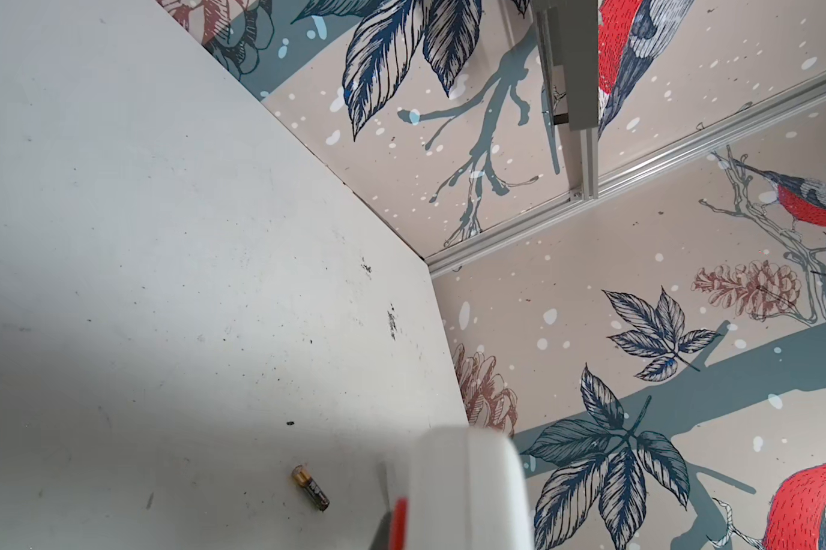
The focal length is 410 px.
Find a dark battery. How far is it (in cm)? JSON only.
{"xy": [302, 477], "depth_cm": 33.8}
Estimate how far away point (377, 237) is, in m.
0.73
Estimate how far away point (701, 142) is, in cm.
87.2
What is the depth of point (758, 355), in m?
0.74
